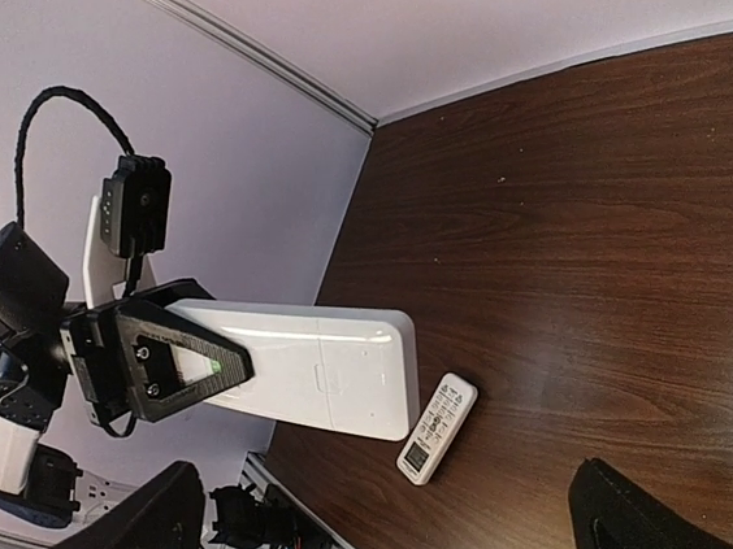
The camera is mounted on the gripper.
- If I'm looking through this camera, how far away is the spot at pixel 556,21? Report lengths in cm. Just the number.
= 48.3
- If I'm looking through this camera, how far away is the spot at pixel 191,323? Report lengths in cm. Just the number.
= 20.5
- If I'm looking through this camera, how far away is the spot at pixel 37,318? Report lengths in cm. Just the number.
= 22.7
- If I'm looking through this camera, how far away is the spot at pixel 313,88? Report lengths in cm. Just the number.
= 83.6
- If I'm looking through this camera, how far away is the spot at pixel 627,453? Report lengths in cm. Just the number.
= 31.6
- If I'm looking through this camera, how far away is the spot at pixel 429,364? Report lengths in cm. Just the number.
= 54.0
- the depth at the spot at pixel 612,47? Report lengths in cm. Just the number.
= 46.9
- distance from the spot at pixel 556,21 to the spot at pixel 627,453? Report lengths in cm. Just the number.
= 52.5
